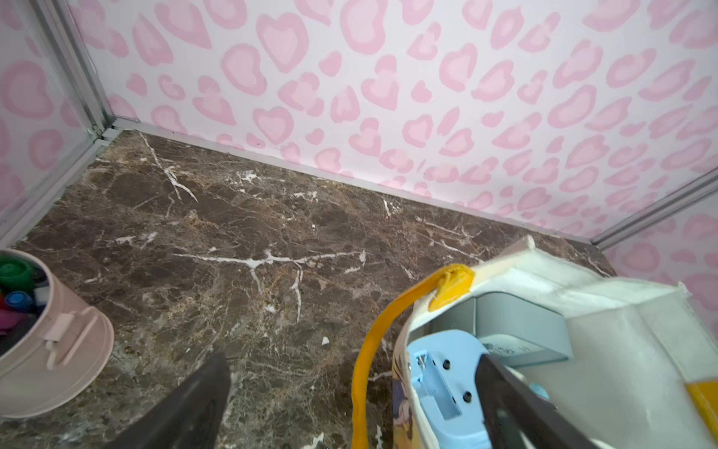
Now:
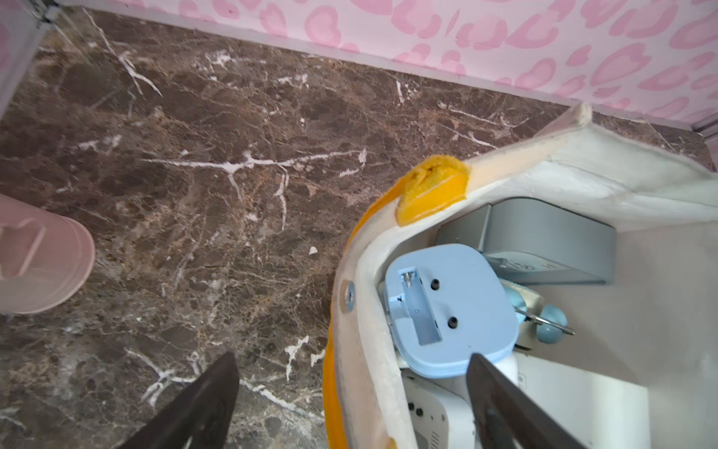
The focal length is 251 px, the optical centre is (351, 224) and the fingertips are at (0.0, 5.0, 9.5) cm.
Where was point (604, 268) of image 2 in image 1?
[565, 347]
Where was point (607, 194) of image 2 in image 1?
[552, 290]
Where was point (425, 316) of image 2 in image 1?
[442, 394]
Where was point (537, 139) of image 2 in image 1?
[508, 255]
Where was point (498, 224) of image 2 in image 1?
[484, 313]
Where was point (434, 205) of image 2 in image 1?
[452, 296]
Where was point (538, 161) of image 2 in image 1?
[509, 268]
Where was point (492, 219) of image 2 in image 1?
[479, 309]
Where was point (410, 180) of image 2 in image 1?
[440, 278]
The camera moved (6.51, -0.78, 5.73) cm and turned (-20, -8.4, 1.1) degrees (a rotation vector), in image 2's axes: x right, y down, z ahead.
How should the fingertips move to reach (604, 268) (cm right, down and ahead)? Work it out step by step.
Same point in image 1: (565, 347)
Lens distortion: small, but non-square pixels can throw off triangulation
Depth by eye: about 19.7 cm
Right of the camera: about 20.0 cm
Down from the camera: about 3.3 cm
From the fingertips = (right, down, depth) - fingertips = (20.0, 3.3, 19.7) - (0.0, 5.0, 9.5) = (20.0, -1.7, 10.2) cm
If I closed now, would that point be between the fingertips? no
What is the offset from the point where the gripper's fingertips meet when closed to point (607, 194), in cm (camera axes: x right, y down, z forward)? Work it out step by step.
Same point in image 1: (552, 290)
Lens distortion: small
With the camera's turn undone = (552, 290) rotated by (20, 8.4, -1.1) degrees = (614, 199)
Disparity in x = 614 - 607 = 7 px, too small to triangulate
Depth by eye: about 16.2 cm
Right of the camera: about 16.6 cm
Down from the camera: about -1.8 cm
From the fingertips = (right, down, depth) - fingertips = (16.6, -1.8, 16.2) - (0.0, 5.0, 9.5) = (16.6, -6.8, 6.7) cm
If I closed now, would that point be between the fingertips? no
